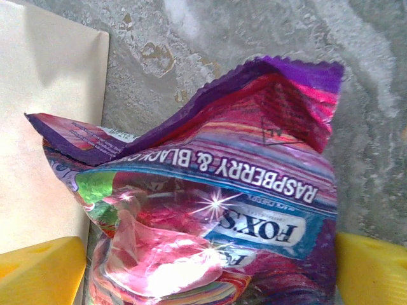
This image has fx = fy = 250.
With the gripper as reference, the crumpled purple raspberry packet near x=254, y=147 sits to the right.
